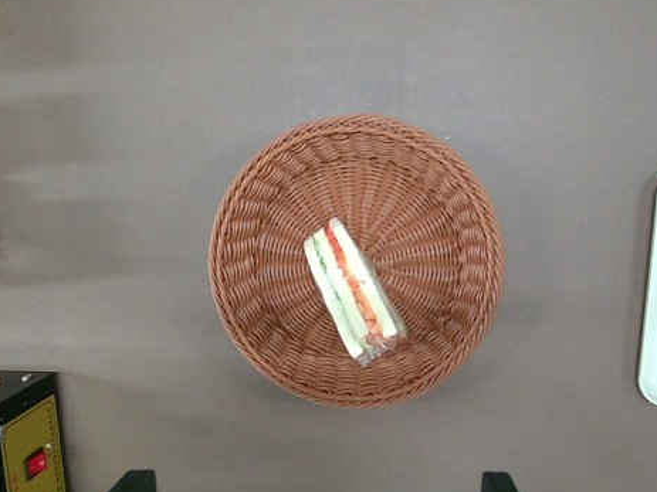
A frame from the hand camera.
Prompt: Would the basket located at column 412, row 204 overhang the gripper more than the sandwich does?
Response: Yes.

Prompt: If the basket located at column 412, row 204 were tagged 'small' and the sandwich tagged 'large', would the tags be wrong?
Response: Yes.

